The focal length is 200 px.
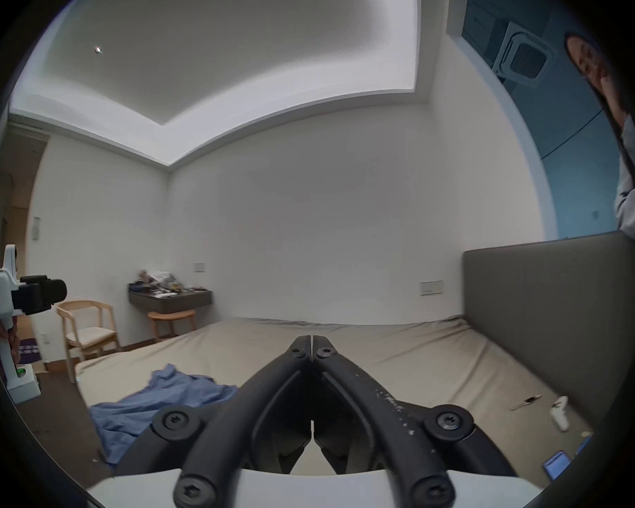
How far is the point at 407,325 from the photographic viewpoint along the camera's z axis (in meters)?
1.265

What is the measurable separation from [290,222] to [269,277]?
1.659 ft

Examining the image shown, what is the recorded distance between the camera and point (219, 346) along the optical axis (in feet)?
3.451

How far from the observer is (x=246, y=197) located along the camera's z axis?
1744mm

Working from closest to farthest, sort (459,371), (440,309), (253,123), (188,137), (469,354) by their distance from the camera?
(459,371) → (469,354) → (440,309) → (253,123) → (188,137)

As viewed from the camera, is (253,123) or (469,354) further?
(253,123)

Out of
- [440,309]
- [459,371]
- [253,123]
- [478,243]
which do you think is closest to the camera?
[459,371]

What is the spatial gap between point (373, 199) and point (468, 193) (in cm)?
71.0

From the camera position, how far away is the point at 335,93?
1.442 meters

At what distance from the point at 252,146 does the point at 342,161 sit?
38.06 inches

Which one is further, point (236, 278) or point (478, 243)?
point (236, 278)

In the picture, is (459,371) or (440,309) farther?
(440,309)

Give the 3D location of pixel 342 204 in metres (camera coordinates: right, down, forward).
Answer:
(0.194, -0.380, 1.488)

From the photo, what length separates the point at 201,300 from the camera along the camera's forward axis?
1.702 metres

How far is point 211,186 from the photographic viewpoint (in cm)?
189.7

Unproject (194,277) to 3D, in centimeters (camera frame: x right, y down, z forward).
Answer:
(-138.3, 26.7, 193.7)

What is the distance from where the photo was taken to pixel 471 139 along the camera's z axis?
0.826m

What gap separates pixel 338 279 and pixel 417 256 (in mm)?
619

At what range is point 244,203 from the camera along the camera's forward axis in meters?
1.750

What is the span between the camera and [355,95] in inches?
52.43

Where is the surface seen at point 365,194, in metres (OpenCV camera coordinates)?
(0.368, -0.455, 1.439)

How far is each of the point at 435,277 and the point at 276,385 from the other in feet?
4.913

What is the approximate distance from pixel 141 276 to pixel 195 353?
5.409 ft
